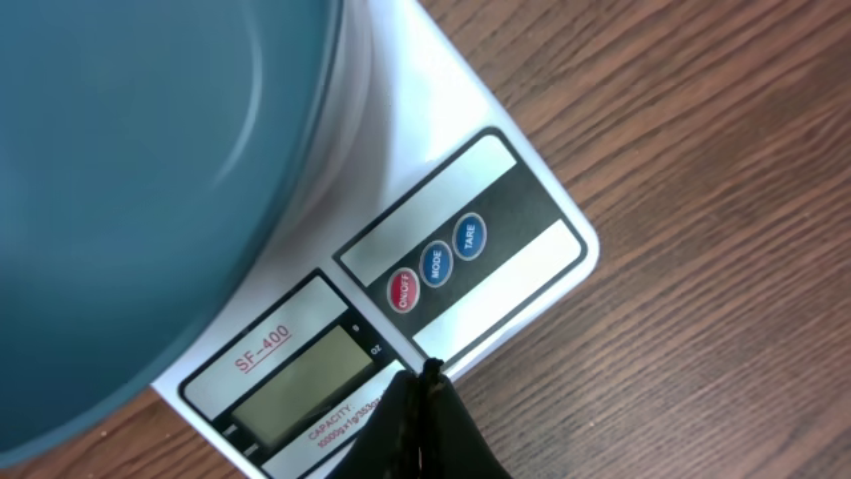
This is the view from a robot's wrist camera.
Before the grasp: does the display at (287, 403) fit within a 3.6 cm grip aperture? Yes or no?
Yes

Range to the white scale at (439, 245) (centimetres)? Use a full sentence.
From the viewpoint of this photo, the white scale at (439, 245) is 14.3 cm away.

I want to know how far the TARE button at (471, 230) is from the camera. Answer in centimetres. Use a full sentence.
Looking through the camera, the TARE button at (471, 230) is about 14.3 cm away.

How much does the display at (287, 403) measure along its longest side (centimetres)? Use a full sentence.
The real-world length of the display at (287, 403) comes to approximately 5.0 cm.

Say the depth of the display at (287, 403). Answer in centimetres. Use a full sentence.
From the lens, the display at (287, 403) is about 15.1 cm away.

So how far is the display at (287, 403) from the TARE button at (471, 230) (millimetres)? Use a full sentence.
In the real scene, the display at (287, 403) and the TARE button at (471, 230) are separated by 88 mm, point to point.

